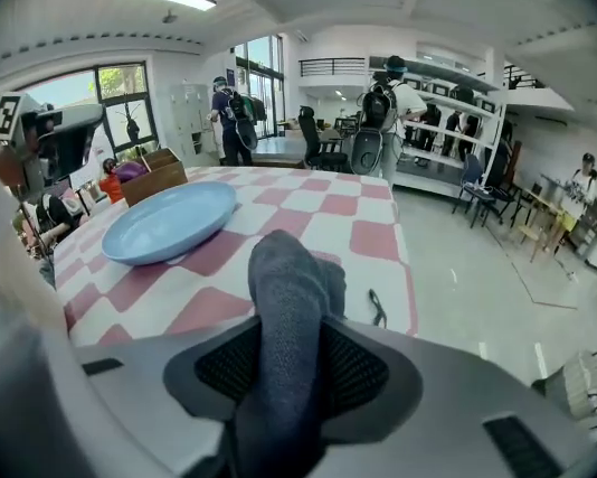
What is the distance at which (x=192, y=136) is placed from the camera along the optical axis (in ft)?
8.20

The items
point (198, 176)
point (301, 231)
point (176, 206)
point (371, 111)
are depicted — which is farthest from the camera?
point (371, 111)

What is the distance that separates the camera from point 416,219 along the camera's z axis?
69.72 inches

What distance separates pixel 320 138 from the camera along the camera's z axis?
245.8 centimetres

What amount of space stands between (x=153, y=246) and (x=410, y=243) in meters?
1.81

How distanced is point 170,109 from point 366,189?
338.8 cm

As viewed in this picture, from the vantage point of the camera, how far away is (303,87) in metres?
4.88

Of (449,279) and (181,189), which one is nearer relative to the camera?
(181,189)

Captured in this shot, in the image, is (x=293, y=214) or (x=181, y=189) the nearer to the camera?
(x=293, y=214)

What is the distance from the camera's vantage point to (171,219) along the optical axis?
277 millimetres

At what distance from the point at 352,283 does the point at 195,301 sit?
0.16 m

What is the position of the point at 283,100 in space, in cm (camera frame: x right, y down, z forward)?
(-53.8, -509.0, 511.9)

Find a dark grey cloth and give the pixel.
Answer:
(287,311)

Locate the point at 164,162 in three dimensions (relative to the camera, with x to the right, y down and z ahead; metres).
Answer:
(-0.420, -0.238, 0.418)

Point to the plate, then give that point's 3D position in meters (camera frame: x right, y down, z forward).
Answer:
(170, 224), at (-0.236, -0.026, 0.266)

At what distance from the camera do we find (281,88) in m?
4.87

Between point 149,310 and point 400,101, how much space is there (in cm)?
181.2

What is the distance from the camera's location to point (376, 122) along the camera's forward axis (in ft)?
2.85

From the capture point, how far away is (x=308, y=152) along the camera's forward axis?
2.22 m
